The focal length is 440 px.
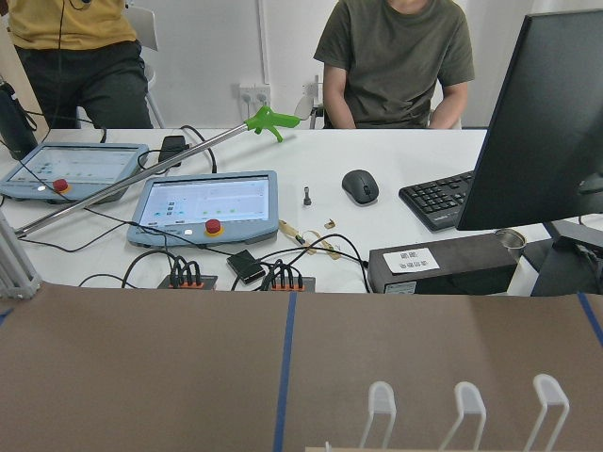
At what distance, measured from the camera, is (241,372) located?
52.9cm

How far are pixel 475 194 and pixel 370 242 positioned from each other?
10.70 inches

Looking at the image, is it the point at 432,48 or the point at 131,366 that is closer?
the point at 131,366

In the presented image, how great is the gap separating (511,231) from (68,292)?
29.30 inches

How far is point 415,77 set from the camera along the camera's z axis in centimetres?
146.5

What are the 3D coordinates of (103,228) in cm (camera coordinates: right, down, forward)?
(-41.5, 0.8, 90.7)

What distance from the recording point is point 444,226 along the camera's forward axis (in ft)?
2.864

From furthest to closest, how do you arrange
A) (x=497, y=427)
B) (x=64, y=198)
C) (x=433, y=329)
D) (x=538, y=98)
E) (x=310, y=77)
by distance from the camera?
1. (x=310, y=77)
2. (x=64, y=198)
3. (x=433, y=329)
4. (x=538, y=98)
5. (x=497, y=427)

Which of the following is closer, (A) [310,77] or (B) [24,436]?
(B) [24,436]

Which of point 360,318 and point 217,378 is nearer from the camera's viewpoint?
point 217,378

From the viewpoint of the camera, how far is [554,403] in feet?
1.096

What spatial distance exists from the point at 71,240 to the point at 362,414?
69.0 centimetres

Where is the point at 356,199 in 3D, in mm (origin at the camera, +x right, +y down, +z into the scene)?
(118, -55, 949)

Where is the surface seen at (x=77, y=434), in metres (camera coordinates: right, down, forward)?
(-0.247, 0.231, 0.476)

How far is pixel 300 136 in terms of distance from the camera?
118.4 cm

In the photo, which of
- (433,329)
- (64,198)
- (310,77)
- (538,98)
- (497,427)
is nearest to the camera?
(497,427)

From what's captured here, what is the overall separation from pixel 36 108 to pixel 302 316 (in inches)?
41.19

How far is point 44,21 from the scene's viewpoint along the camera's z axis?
51.73 inches

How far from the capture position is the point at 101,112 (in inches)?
54.30

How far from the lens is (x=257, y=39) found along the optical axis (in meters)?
2.245

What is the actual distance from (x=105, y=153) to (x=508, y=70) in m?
0.938

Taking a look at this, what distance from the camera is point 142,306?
2.004 feet

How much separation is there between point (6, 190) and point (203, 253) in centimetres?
51.1
